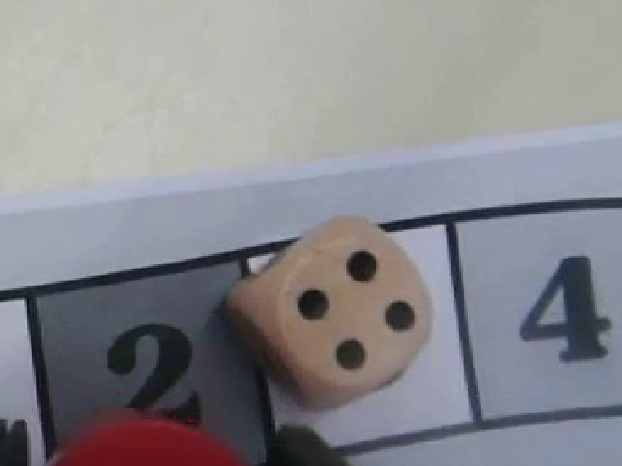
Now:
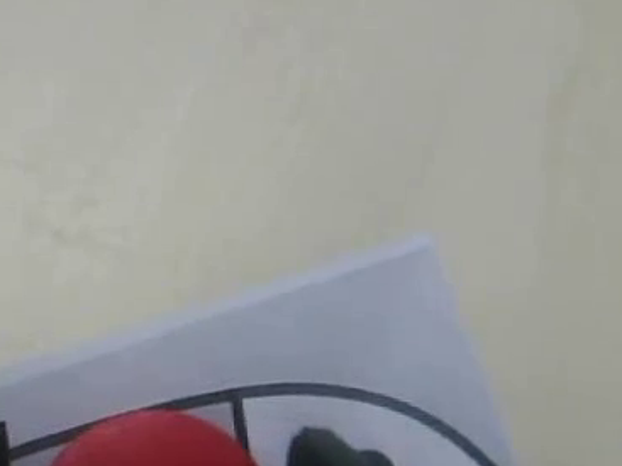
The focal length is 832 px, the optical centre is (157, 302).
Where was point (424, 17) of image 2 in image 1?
out of view
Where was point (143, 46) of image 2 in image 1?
out of view
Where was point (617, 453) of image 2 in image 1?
out of view
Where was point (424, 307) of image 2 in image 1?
out of view
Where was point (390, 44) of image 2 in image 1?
out of view
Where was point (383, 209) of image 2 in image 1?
out of view
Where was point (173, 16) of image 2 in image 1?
out of view
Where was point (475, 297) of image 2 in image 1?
out of view
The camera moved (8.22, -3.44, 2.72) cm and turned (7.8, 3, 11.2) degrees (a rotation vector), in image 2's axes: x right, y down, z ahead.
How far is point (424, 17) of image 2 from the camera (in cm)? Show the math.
Match in image 1: out of view, so can't triangulate
Depth ~ 18.9 cm
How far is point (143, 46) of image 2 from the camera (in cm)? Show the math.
Match in image 1: out of view, so can't triangulate
Depth ~ 18.0 cm
